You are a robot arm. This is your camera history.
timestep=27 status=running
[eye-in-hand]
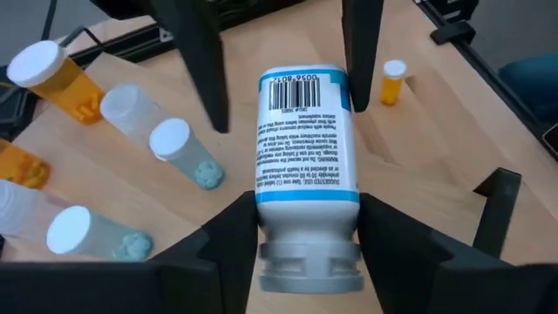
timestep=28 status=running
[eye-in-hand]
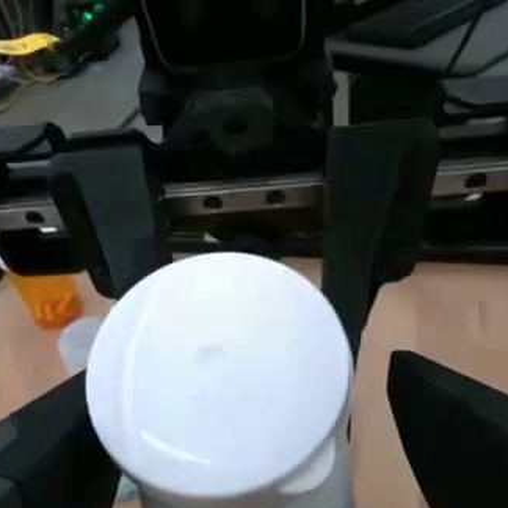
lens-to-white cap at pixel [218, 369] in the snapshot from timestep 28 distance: 7.7 cm
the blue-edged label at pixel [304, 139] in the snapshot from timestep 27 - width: 3.5 cm
